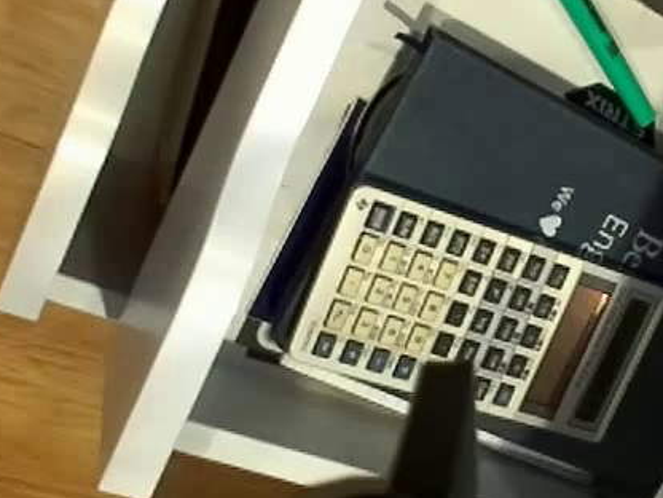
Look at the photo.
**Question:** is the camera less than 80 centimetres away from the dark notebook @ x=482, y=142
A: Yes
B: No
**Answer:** A

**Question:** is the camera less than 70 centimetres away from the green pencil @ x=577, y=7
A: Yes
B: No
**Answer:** A

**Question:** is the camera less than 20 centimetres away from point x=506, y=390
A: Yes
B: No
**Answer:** B

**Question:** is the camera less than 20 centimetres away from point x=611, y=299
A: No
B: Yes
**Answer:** A

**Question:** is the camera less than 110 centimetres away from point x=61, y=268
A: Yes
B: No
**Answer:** A

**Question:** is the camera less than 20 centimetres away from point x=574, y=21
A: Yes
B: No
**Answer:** B

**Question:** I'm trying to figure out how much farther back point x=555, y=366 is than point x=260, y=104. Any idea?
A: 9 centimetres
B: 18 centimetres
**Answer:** A

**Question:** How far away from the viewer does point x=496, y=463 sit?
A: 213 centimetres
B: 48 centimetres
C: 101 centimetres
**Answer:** B

